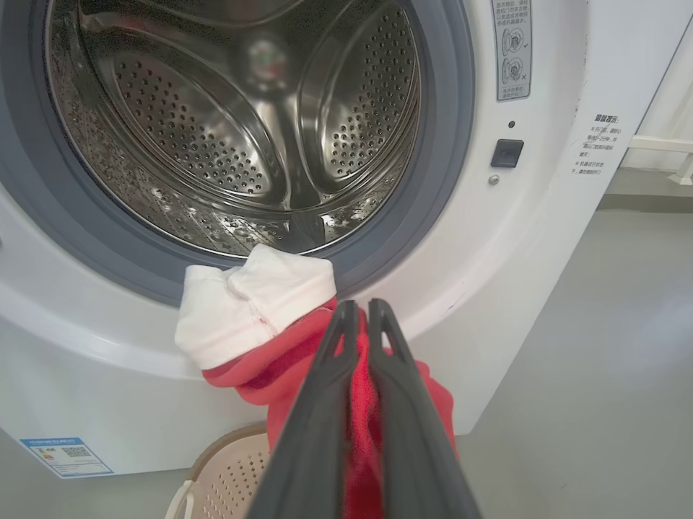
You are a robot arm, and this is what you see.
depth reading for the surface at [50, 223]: 25 cm
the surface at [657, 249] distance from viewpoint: 98 cm
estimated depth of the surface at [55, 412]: 36 cm
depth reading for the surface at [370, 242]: 31 cm
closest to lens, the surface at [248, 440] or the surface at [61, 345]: the surface at [61, 345]
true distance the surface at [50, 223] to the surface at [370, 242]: 24 cm
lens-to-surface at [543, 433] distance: 54 cm
